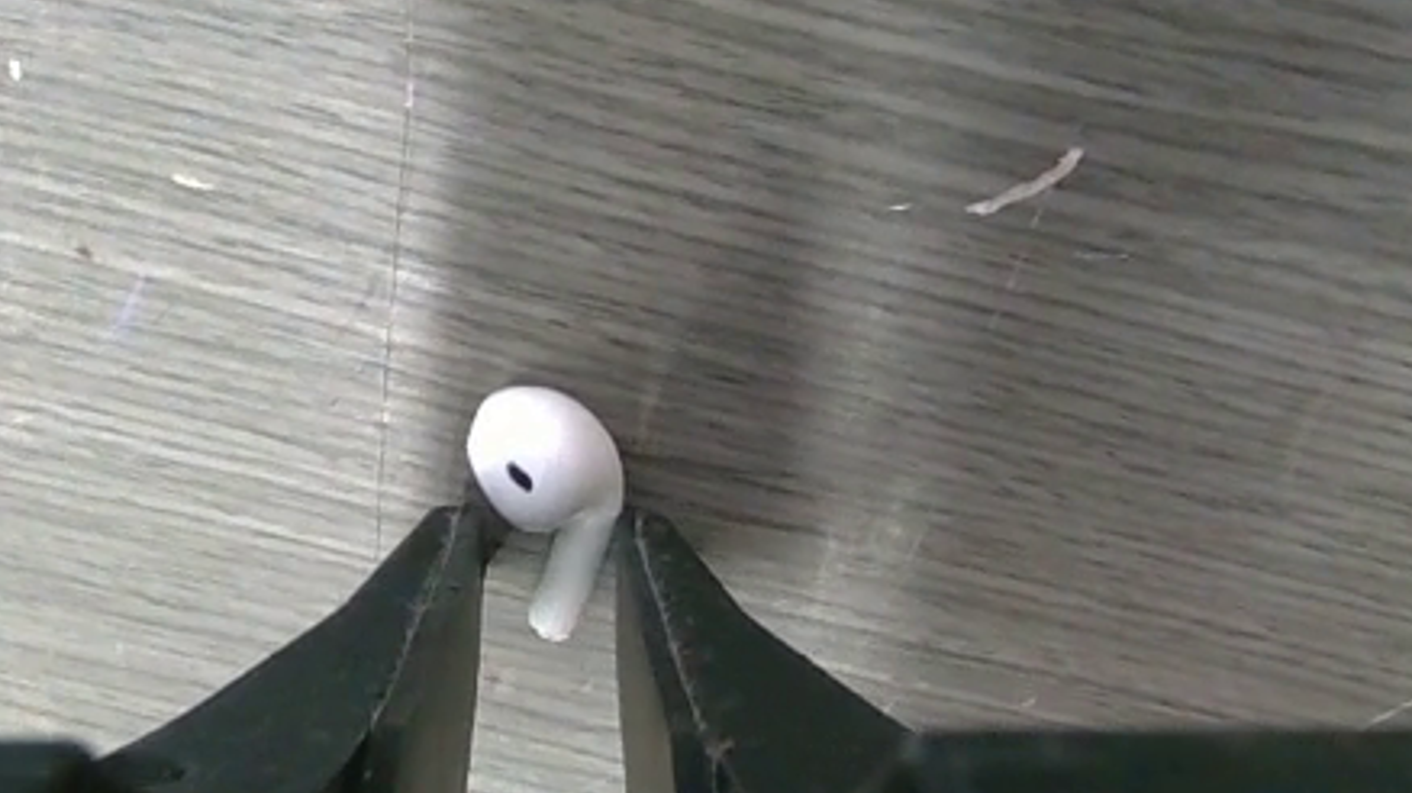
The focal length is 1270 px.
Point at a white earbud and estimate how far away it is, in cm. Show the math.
Position in the image: (549, 469)
Edge pixels: (512, 522), (620, 481)
Span in pixels = sqrt((620 - 512)**2 + (522 - 481)**2) = 116 px
Physical span ~ 1.3 cm
Distance = focal length * physical span / span in pixels = 1270 * 1.3 / 116 = 14.2 cm
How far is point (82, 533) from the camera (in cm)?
15.8
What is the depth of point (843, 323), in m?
0.137
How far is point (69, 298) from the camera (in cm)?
14.5
